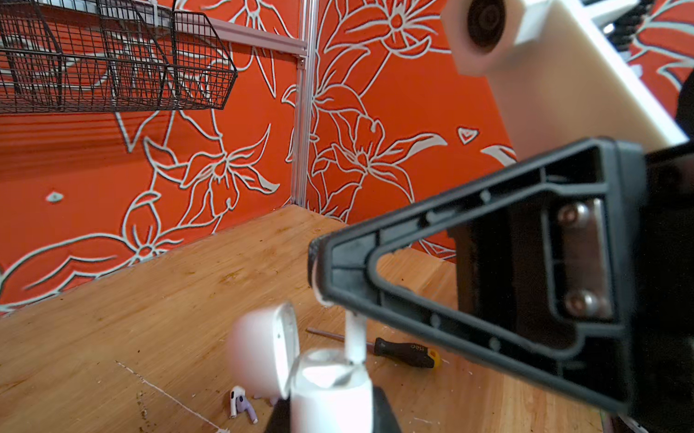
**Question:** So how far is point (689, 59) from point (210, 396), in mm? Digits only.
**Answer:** 829

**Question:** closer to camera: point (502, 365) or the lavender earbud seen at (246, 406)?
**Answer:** point (502, 365)

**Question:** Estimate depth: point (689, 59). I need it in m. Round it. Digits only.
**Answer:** 0.52

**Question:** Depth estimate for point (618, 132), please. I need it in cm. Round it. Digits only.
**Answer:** 10

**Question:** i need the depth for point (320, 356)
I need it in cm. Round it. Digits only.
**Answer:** 8

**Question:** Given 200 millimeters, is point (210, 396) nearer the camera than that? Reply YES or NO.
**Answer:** NO

